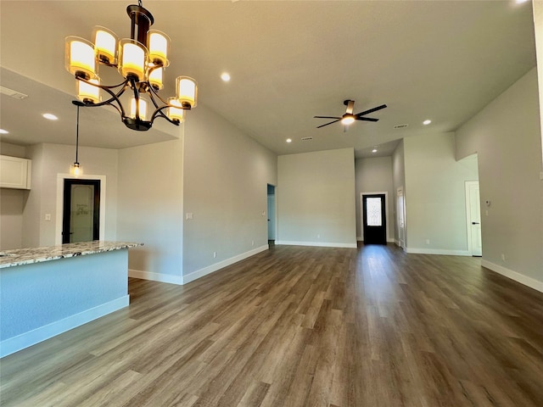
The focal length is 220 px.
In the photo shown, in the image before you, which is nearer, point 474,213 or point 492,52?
point 492,52

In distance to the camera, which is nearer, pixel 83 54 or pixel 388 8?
pixel 83 54

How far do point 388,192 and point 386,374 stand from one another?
8.73m

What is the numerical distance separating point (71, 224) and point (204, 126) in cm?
338

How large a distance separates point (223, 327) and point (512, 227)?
17.7 ft

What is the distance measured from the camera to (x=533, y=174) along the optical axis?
3559 mm

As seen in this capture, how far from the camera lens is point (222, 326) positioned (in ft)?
8.27

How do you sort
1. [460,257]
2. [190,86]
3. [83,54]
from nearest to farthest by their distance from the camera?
1. [83,54]
2. [190,86]
3. [460,257]

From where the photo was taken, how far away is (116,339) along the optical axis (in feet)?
7.39

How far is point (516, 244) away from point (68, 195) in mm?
8691

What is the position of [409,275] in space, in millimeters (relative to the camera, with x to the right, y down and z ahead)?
(2748, 1446, 4367)

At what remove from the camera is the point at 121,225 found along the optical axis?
180 inches

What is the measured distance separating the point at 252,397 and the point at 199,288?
95.5 inches

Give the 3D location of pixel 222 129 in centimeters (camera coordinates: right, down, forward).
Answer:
(-114, -173, 510)

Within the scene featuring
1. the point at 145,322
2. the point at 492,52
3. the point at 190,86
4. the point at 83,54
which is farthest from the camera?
the point at 492,52

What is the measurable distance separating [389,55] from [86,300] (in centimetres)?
507

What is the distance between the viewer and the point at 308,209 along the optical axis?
27.0ft

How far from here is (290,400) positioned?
152 cm

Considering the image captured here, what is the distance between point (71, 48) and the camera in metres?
1.60

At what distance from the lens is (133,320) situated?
263 cm

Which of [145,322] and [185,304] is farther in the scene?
[185,304]

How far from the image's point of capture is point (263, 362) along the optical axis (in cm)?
191

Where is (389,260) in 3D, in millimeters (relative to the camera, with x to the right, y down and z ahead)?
(3093, 1497, 5727)
